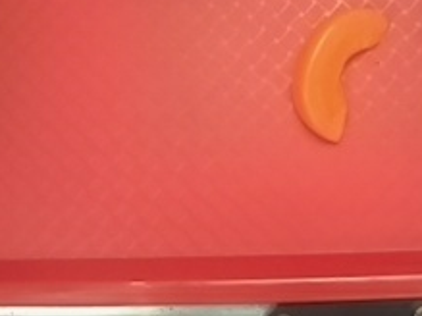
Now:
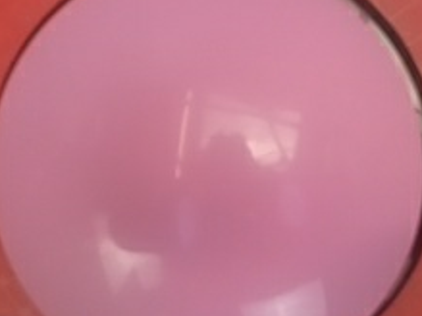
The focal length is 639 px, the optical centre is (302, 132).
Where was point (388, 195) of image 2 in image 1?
out of view
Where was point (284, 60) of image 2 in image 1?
out of view
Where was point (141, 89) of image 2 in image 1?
out of view
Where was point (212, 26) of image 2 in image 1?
out of view
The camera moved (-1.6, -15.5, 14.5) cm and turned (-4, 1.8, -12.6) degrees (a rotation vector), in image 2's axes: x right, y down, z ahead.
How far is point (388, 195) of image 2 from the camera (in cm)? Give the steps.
Match in image 1: out of view, so can't triangulate
Estimated depth ≈ 10.2 cm
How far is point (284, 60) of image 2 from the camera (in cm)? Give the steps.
Match in image 1: out of view, so can't triangulate
Estimated depth ≈ 10.1 cm
